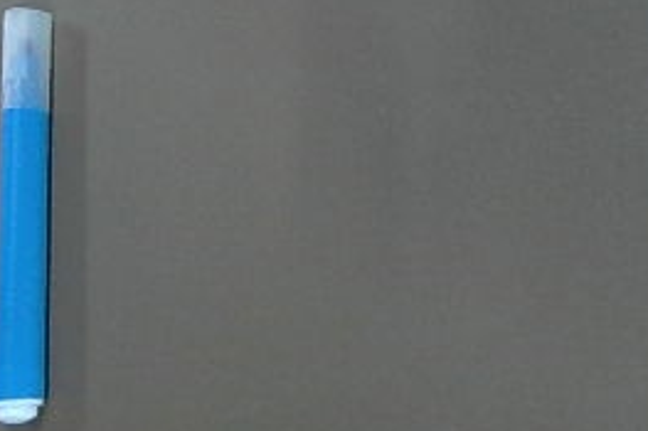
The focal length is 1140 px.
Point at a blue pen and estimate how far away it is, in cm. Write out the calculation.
Pixel: (25, 28)
Edge pixels: (17, 422), (25, 9)
Apparent span = sqrt((25 - 17)**2 + (422 - 9)**2) = 413 px
True span ~ 13.5 cm
Depth = focal length * true span / apparent span = 1140 * 13.5 / 413 = 37.3 cm
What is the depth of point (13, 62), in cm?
37.8
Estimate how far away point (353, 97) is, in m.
0.35
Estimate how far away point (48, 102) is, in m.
0.38
